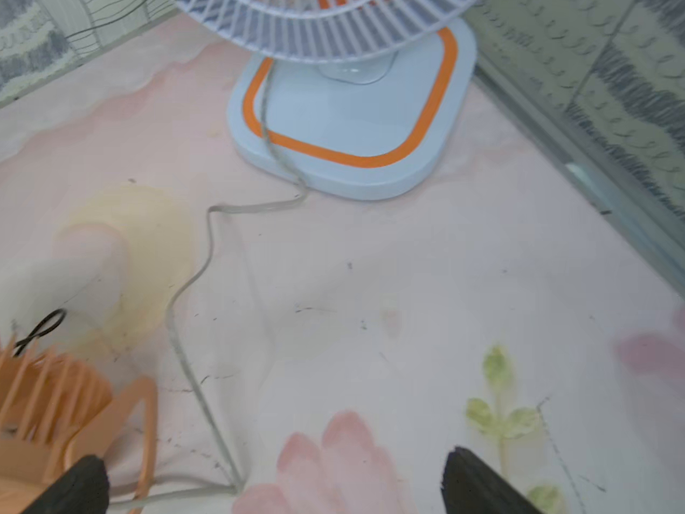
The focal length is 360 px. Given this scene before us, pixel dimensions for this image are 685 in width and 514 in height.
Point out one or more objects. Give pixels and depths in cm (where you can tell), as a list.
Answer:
- white desk fan (351, 115): 30.8 cm
- grey cord (186, 364)

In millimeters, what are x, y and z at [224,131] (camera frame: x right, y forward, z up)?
(-115, 335, 113)

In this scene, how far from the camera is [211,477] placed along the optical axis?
0.736 ft

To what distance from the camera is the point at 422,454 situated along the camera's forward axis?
23.3 cm

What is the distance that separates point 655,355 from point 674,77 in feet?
0.58

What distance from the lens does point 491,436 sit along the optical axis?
0.780 feet

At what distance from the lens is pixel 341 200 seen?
0.30 m

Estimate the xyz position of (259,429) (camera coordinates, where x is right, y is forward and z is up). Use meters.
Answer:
(-0.057, 0.236, -0.108)

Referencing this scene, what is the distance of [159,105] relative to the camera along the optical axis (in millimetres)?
353

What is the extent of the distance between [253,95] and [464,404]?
0.924ft

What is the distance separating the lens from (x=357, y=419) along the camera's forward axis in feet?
0.79

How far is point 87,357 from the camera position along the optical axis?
25.3 centimetres

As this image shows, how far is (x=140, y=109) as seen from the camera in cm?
35.2

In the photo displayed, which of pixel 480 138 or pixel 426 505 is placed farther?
pixel 480 138

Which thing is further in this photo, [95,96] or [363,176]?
[95,96]

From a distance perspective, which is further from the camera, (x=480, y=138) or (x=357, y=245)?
(x=480, y=138)

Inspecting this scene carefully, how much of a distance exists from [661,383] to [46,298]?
0.44m

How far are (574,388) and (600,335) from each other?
37 mm
